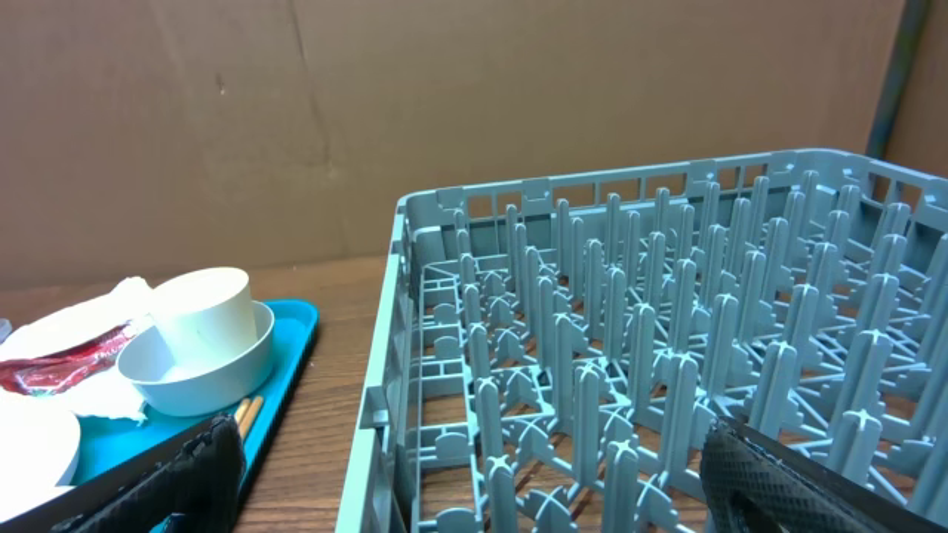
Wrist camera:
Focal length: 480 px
The straight-line distance between the gripper tips and the teal tray @ column 116, row 438 is 39.3 centimetres.
Aligning the TCP with the bowl @ column 188, row 390 requires a shift to the left.
Along the tool axis, the bowl @ column 188, row 390 sits beyond the tool tip by 21.0 centimetres.
